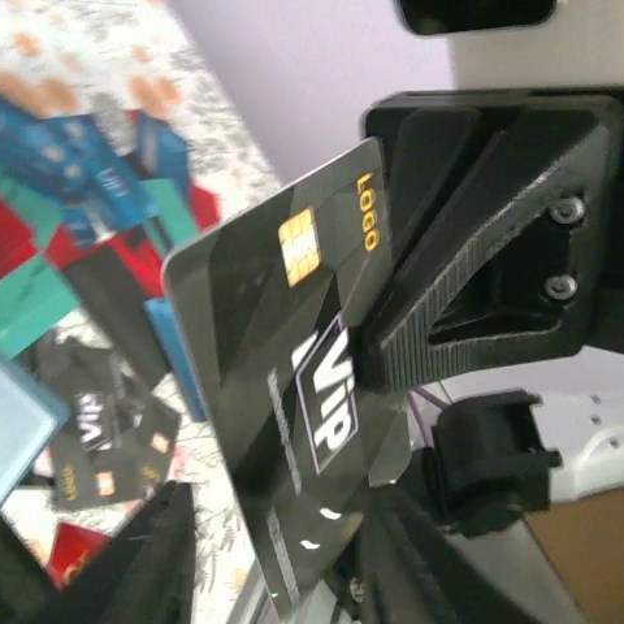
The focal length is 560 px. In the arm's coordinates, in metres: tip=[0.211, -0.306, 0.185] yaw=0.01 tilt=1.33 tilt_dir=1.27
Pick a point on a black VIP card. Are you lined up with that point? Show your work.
Black VIP card: pixel (281, 276)
Spot straight below the gripper: (254, 522)
Gap right in the image ≈ -0.023 m (measured in the arm's xy plane; from this camera angle, the point appears right of the landing spot)
Gap up in the image ≈ 0.026 m
Image right, in the arm's axes = (cos(yaw), sin(yaw)) = (cos(0.01), sin(0.01)) = (1.000, 0.010)
Image up, in the arm's axes = (-sin(yaw), cos(yaw)) = (-0.010, 1.000)
Move = gap right × image right + gap up × image up = -0.023 × (1.000, 0.010) + 0.026 × (-0.010, 1.000) = (-0.023, 0.026) m
Target = tip + move = (0.211, -0.306) + (-0.023, 0.026) = (0.188, -0.280) m
Distance to move = √((-0.023)² + 0.026²) = 0.035 m
Lined up (within 0.02 m)? 0.035 ≥ 0.02, so no
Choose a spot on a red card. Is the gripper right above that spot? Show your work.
Red card: pixel (78, 542)
Spot straight below the gripper: (254, 522)
Gap right in the image ≈ 0.071 m (measured in the arm's xy plane; from this camera angle, the point appears left of the landing spot)
Gap up in the image ≈ 0.056 m (measured in the arm's xy plane; from this camera angle, the point appears below the landing spot)
Image right, in the arm's axes = (cos(yaw), sin(yaw)) = (cos(0.01), sin(0.01)) = (1.000, 0.010)
Image up, in the arm's axes = (-sin(yaw), cos(yaw)) = (-0.010, 1.000)
Move = gap right × image right + gap up × image up = 0.071 × (1.000, 0.010) + 0.056 × (-0.010, 1.000) = (0.070, 0.057) m
Target = tip + move = (0.211, -0.306) + (0.070, 0.057) = (0.281, -0.249) m
Distance to move = √(0.070² + 0.057²) = 0.090 m
Lined up (within 0.02 m)? 0.090 ≥ 0.02, so no
